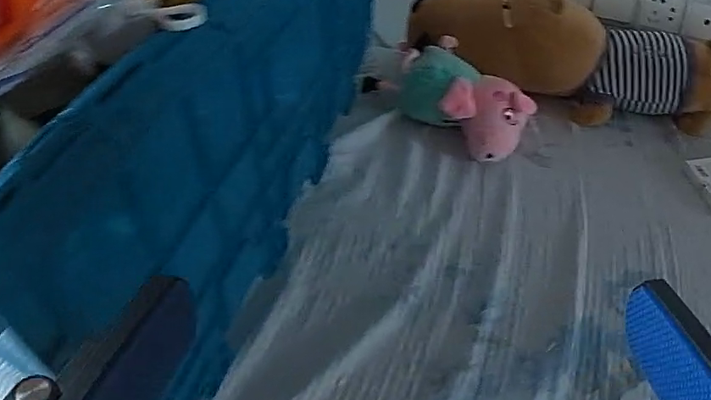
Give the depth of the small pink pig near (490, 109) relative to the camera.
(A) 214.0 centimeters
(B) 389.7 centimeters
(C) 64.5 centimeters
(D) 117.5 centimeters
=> C
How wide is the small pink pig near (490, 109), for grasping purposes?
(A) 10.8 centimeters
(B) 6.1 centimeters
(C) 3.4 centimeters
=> A
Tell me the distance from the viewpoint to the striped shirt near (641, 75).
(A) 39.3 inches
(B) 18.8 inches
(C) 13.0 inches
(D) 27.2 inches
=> D
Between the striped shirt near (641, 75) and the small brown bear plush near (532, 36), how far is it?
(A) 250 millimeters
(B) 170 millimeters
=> B
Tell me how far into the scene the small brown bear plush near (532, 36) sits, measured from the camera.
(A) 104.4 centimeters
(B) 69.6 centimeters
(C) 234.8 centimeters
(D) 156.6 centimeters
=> B
